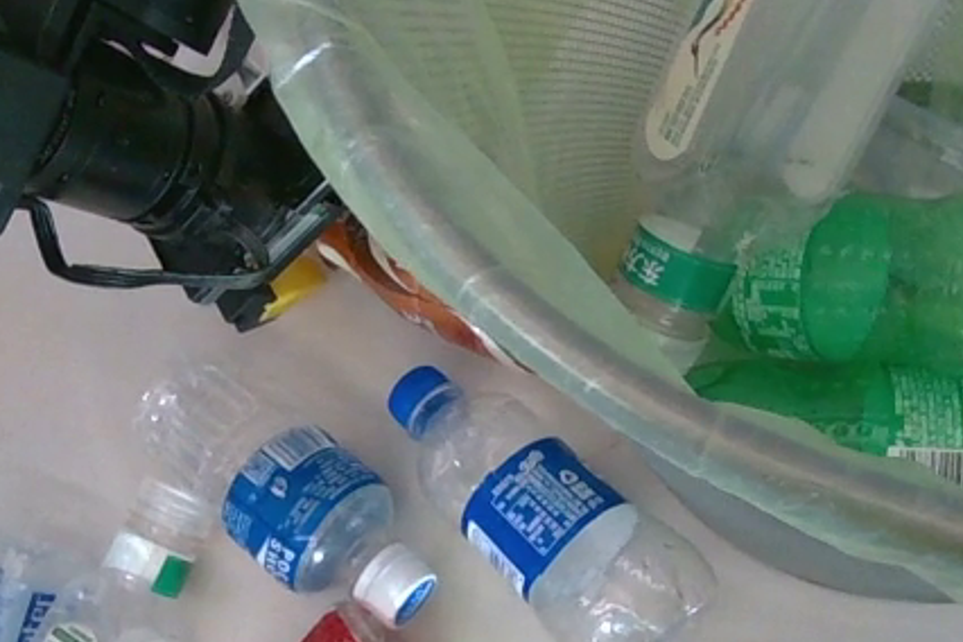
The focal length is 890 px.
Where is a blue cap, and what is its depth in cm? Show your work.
Position in the image: (421, 385)
Edges: (398, 421), (437, 371)
Apparent span = sqrt((437 - 398)^2 + (421 - 371)^2) = 63 px
Actual span ≈ 2.8 cm
Depth = focal length * actual span / apparent span = 890 * 2.8 / 63 = 39.6 cm
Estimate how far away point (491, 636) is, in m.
0.383
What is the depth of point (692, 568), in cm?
32.0
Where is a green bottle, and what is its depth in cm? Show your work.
Position in the image: (955, 283)
Edges: (903, 363), (909, 200)
Apparent span = sqrt((909 - 903)^2 + (363 - 200)^2) = 163 px
Actual span ≈ 5.5 cm
Depth = focal length * actual span / apparent span = 890 * 5.5 / 163 = 30.0 cm
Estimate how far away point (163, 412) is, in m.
0.477
